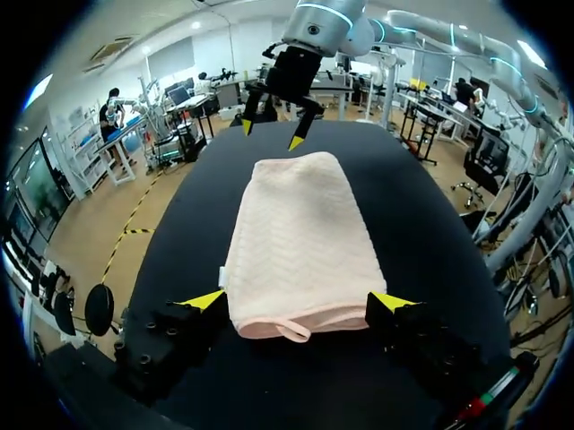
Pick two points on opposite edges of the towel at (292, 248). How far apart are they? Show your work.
True size ≈ 21.6 cm
Edge pixels: (225, 264), (368, 231)
Size in pixels = √((368 - 225)² + (264 - 231)²) = 147 px
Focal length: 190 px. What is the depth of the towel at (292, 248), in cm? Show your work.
Depth = focal length · true size / size in pixels = 190 · 21.6 / 147 = 27.9 cm
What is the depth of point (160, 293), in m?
0.226
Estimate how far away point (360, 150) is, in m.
0.498
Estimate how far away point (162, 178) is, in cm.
173.8
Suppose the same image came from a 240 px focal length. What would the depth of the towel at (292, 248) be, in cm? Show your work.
Depth = focal length · true size / size in pixels = 240 · 21.6 / 147 = 35.3 cm
